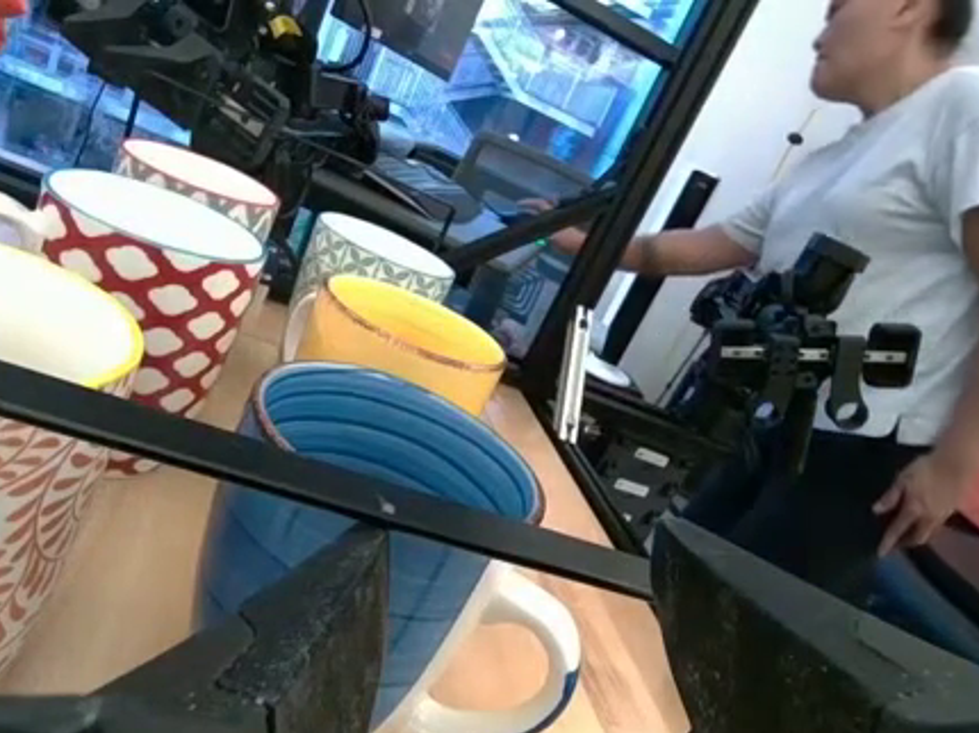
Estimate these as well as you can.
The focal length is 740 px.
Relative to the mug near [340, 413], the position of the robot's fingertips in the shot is lower.
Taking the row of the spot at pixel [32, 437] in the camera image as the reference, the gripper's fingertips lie below it.
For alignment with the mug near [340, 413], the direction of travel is left.
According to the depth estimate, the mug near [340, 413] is 24 centimeters from the camera.
